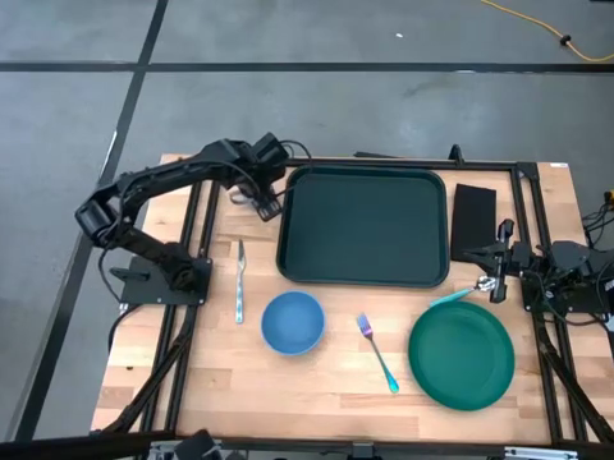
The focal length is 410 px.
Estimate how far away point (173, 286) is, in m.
0.939
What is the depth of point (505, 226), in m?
0.880
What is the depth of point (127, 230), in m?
0.701
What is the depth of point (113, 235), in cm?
68.7
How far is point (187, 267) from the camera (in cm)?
93.1
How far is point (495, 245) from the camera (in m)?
0.873
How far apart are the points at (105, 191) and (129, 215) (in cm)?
6.7
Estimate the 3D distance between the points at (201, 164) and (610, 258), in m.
0.859
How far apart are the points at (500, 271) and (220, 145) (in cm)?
63.2
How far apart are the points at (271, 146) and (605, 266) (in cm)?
74.8
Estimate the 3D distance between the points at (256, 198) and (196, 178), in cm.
21.6
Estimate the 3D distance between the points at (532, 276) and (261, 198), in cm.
62.7
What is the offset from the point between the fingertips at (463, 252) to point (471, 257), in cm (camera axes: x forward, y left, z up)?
-1.3, -1.3, -1.0
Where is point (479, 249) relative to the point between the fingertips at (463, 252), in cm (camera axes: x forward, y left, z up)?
-1.0, -3.1, 0.6
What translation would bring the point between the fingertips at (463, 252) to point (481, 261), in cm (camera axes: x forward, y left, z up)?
-2.0, -3.3, -1.8
